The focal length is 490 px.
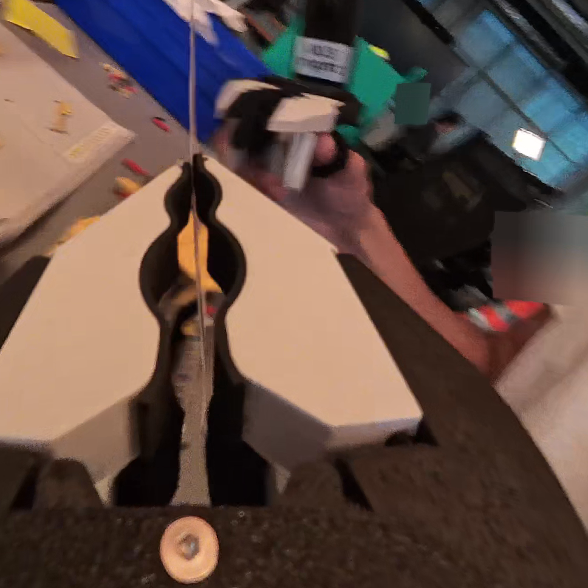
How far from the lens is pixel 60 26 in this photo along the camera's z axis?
482 mm

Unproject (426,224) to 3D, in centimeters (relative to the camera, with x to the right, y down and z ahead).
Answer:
(34.9, -21.9, 144.9)

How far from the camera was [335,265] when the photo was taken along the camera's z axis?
97mm

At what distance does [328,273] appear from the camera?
0.10 m

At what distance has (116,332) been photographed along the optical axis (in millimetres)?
77

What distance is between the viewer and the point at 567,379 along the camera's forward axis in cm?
39.0

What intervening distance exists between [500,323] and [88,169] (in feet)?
6.63

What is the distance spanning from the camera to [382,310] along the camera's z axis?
9.0 cm

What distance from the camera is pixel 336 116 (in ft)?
0.99

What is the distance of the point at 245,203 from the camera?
10.9 cm

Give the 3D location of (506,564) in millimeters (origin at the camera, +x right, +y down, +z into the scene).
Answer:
(21, 27, 63)

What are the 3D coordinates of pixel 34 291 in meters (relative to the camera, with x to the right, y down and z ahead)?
(-0.046, -0.001, 0.081)

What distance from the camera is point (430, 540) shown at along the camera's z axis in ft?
0.20
